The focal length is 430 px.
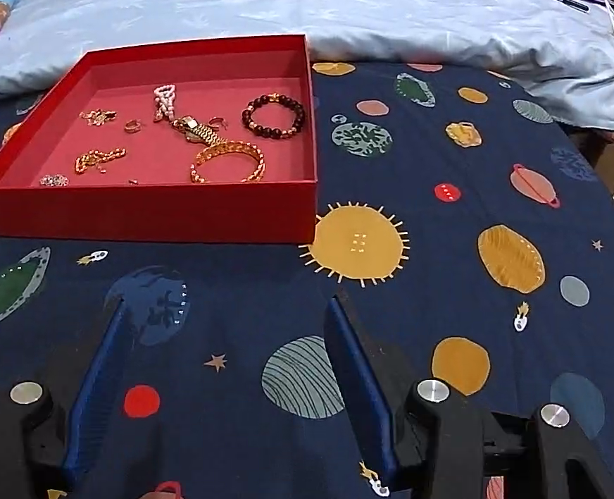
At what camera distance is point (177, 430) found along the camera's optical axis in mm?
195

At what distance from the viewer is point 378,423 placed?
7.9cm

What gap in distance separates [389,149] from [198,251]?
17.7 centimetres

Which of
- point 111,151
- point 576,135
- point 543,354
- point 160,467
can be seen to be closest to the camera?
point 160,467

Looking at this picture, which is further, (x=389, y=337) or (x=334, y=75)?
(x=334, y=75)

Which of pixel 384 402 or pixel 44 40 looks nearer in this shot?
pixel 384 402

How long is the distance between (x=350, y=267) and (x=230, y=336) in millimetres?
83

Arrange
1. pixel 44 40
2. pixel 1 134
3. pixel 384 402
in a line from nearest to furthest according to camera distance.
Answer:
pixel 384 402, pixel 1 134, pixel 44 40

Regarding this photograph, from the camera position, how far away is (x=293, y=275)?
0.854ft

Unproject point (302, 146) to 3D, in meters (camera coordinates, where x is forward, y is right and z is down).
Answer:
(0.346, -0.003, -0.082)

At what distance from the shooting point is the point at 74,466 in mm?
61

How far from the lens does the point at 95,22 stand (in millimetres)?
489

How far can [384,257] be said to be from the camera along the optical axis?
0.888ft

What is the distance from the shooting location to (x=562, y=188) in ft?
1.058

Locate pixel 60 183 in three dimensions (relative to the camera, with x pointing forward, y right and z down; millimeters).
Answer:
(311, -199, -51)

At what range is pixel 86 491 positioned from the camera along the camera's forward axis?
16.7 cm

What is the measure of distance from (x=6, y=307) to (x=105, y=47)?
340 millimetres

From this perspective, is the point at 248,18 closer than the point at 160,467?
No

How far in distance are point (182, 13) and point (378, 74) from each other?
27.3 centimetres

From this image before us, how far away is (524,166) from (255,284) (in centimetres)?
25.0

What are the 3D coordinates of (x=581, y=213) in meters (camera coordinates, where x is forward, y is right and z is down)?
(0.302, 0.225, -0.021)

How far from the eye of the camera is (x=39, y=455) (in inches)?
2.32

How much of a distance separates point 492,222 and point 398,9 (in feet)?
1.207
